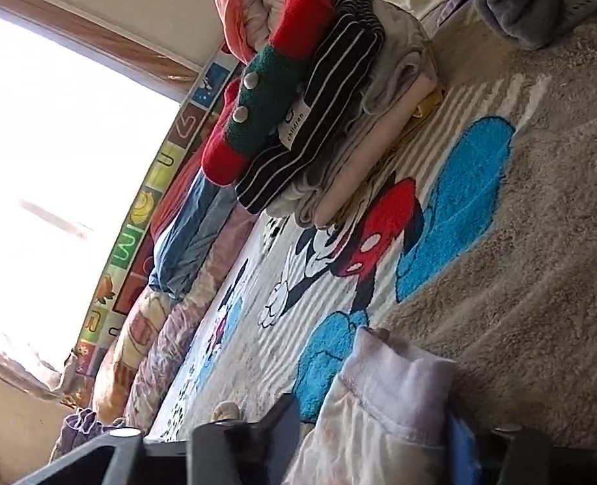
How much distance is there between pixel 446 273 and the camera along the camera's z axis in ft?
0.627

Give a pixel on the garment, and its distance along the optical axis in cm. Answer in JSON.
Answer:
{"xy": [387, 438], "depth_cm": 12.1}

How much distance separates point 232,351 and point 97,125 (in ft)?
5.256

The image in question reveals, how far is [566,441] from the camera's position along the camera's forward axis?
96mm

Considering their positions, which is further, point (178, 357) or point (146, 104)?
point (146, 104)

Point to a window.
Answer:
(22, 165)

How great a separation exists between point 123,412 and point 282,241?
1217 mm

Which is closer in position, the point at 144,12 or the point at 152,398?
the point at 152,398

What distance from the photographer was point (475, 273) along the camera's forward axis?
17.4cm

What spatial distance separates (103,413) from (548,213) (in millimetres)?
1735

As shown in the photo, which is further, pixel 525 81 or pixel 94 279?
pixel 94 279

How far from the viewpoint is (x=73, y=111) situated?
1.830 metres

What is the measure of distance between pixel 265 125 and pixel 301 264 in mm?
154

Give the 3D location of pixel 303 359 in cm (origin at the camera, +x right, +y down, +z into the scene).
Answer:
(0.2, 8.1, 33.3)

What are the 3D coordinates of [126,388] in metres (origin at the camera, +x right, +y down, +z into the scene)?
(-0.602, 0.483, 1.541)

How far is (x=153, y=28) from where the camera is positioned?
1.682 m

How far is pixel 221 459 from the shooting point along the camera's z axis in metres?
0.076

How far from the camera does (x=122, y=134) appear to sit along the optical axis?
6.137ft

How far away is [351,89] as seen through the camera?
1.171 ft
